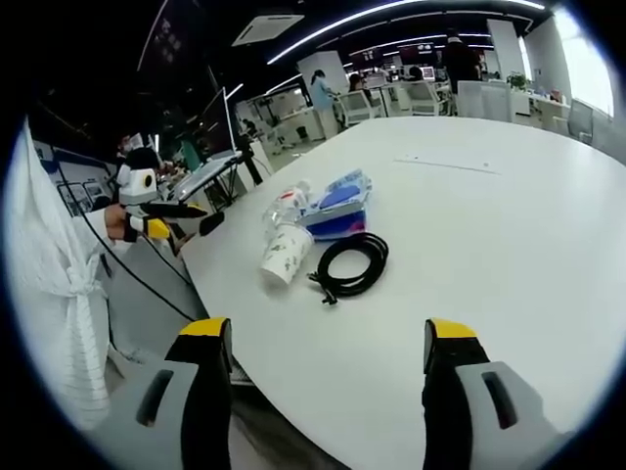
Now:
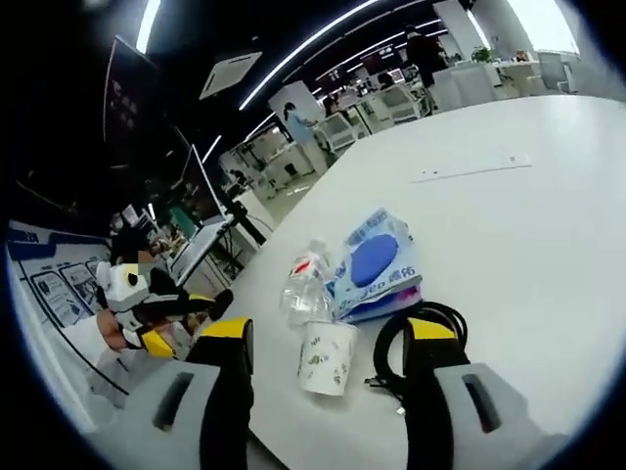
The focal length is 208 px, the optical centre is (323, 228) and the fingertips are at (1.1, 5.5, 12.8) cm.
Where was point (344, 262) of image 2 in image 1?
[319, 200]
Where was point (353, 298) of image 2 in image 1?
[314, 212]
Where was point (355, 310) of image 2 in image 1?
[313, 228]
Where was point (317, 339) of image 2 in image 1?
[282, 234]
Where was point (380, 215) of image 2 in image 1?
[356, 174]
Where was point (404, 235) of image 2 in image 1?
[365, 185]
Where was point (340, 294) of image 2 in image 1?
[307, 213]
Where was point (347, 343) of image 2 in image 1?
[302, 243]
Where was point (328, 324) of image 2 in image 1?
[292, 226]
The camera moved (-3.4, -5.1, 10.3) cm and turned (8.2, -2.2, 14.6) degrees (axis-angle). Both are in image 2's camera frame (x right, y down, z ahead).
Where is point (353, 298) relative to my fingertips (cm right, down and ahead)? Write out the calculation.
In image 1: (314, 212)
Lens distortion: small
Corrected for the turn = (314, 212) rotated by (-8.2, 2.2, -14.6) degrees = (322, 243)
Shift in y = 243 - 298 = -55 px
Pixels from centre = 243 - 228 = 15 px
Depth = (focal length · move down - pixels from centre · move ahead) / shift = (208 · (-5.1) - 15 · 10.3) / (-55) = (-1060.8 - 154.5) / (-55) = -1215.3 / (-55) = 22.1 cm
Right of the camera ≈ 3.3 cm
Down from the camera ≈ 7.7 cm
Offset = (right, down, depth) - fingertips = (3.3, 7.7, 22.1) - (1.1, 5.5, 12.8) = (2.2, 2.2, 9.3) cm
Is that point where the fingertips would close? no
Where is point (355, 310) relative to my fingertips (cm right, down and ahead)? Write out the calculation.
In image 1: (313, 228)
Lens distortion: too large to triangulate
Depth ≈ 26.1 cm
Right of the camera ≈ 4.2 cm
Down from the camera ≈ 11.0 cm
Offset = (right, down, depth) - fingertips = (4.2, 11.0, 26.1) - (1.1, 5.5, 12.8) = (3.1, 5.5, 13.3) cm
Is that point where the fingertips would close? no
